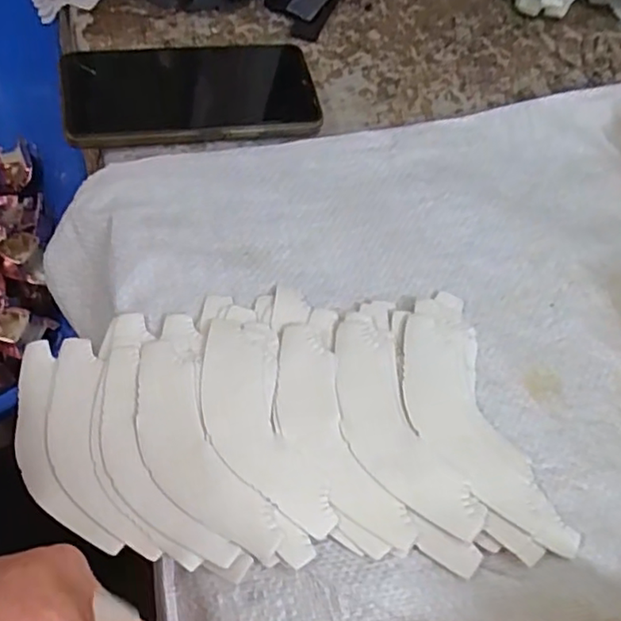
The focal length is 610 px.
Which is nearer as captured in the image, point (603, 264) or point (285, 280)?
point (285, 280)

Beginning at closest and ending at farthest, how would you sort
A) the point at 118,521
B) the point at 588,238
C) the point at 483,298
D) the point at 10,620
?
the point at 10,620 → the point at 118,521 → the point at 483,298 → the point at 588,238

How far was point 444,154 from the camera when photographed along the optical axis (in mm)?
424

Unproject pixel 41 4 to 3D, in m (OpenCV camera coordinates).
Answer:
(-0.200, -0.225, 0.445)

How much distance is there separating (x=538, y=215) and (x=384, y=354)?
0.149 meters

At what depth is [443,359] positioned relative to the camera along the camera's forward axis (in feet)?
1.119

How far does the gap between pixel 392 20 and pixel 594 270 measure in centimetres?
24.0

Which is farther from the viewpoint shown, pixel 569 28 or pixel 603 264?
pixel 569 28

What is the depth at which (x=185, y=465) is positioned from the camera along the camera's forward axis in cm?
27.7

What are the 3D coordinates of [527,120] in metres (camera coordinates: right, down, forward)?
(0.134, -0.120, 0.449)

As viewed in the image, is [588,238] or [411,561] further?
[588,238]

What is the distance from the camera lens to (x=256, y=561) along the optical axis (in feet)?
0.880

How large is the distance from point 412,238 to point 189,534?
8.53 inches

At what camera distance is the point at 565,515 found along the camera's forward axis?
0.315m

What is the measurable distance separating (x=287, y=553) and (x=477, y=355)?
6.01 inches

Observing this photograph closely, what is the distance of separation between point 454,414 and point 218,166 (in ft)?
0.655

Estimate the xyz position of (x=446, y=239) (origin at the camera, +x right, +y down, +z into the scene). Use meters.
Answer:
(0.075, -0.039, 0.389)

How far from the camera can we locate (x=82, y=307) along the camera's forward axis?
359mm

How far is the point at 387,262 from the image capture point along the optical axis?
372 millimetres

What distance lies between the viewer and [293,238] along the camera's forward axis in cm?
36.8

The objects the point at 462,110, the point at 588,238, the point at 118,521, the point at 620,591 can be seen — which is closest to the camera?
the point at 118,521

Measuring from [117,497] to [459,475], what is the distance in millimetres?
162

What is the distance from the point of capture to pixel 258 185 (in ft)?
1.254
